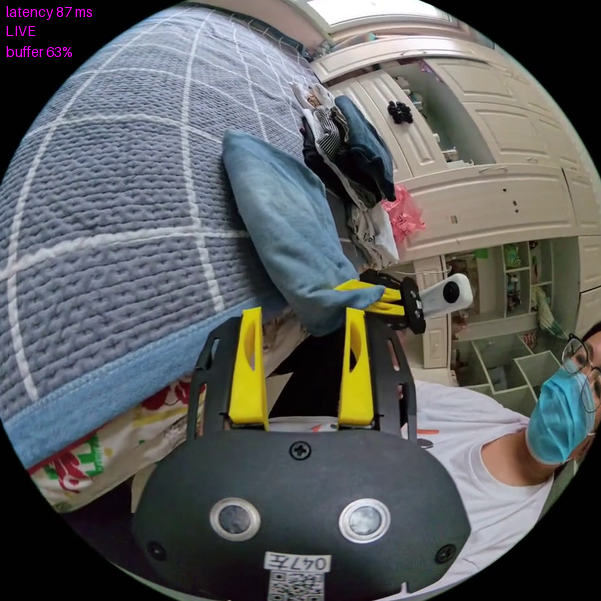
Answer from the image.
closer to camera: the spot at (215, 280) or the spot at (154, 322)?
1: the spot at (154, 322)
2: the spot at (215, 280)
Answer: 1: the spot at (154, 322)
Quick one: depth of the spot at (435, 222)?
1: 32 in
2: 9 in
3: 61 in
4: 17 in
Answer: 1: 32 in
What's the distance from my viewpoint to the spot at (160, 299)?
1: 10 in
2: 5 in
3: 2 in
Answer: 2: 5 in
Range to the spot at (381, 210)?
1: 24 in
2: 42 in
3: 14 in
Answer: 1: 24 in
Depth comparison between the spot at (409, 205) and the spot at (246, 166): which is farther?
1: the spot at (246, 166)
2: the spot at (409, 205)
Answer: 2: the spot at (409, 205)
